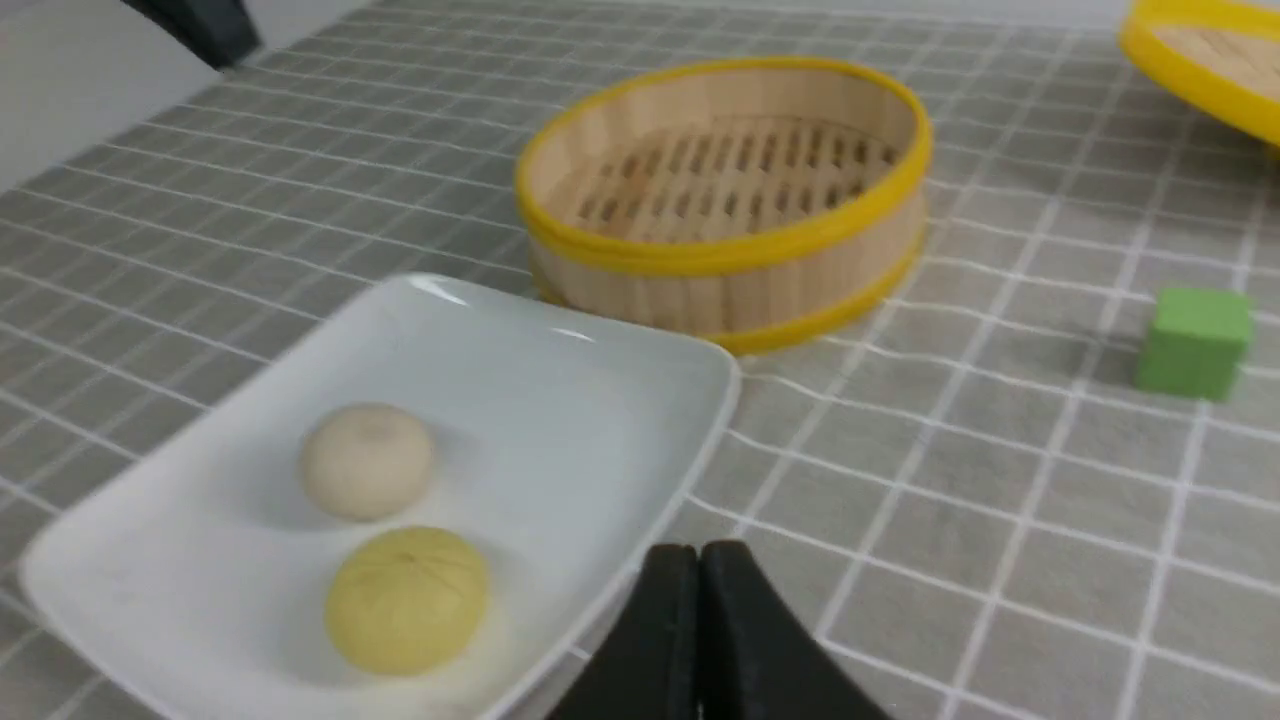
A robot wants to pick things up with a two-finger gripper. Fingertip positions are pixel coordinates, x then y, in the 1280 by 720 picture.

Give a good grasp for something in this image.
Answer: [[311, 675], [515, 559]]

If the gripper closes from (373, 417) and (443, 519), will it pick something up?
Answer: Yes

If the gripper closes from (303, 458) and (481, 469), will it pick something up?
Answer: Yes

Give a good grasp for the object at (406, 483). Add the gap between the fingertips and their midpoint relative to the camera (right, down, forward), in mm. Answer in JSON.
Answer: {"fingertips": [[289, 522], [458, 441]], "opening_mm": 76, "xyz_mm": [-122, 45, 392]}

